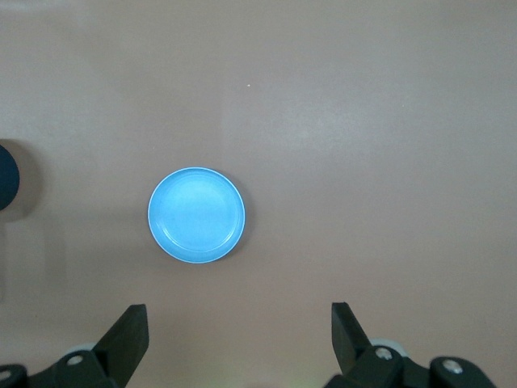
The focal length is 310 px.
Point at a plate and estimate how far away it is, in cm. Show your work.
Pixel: (196, 214)
Edge pixels: (148, 215), (244, 215)
Span in pixels = 244 - 148 = 96 px
True span ≈ 19.5 cm
Distance = focal length × true span / span in pixels = 310 × 19.5 / 96 = 63.0 cm
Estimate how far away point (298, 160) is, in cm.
63.9
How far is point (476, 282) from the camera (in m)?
0.662
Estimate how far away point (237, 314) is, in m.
0.675
